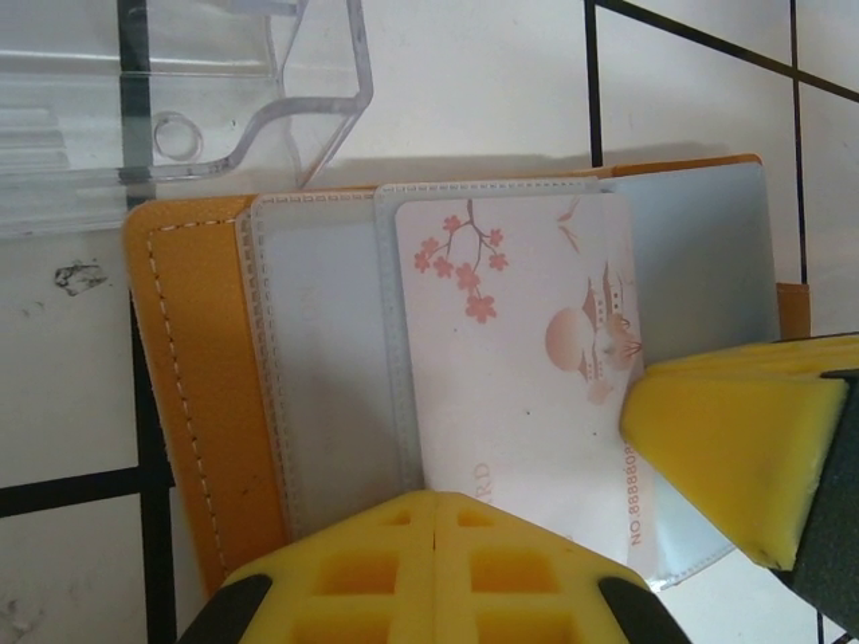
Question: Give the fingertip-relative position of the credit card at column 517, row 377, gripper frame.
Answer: Right 0.6 inches, up 0.7 inches and forward 0.7 inches.

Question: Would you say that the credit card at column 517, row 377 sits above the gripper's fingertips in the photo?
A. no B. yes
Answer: B. yes

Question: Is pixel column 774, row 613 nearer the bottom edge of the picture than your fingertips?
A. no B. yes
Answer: B. yes

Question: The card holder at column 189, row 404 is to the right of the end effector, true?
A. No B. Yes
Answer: A. No

